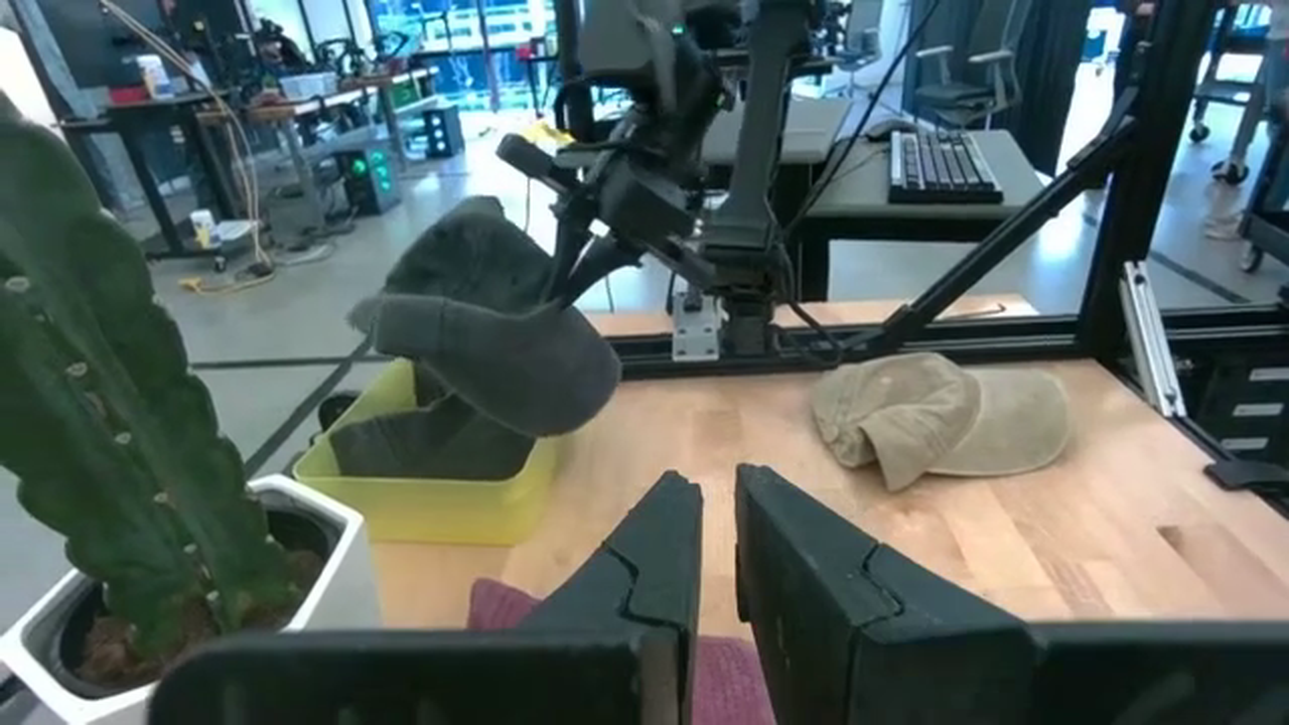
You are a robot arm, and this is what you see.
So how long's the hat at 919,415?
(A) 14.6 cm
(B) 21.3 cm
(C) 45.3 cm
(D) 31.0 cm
B

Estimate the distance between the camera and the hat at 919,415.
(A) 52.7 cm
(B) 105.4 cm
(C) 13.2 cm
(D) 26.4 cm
A

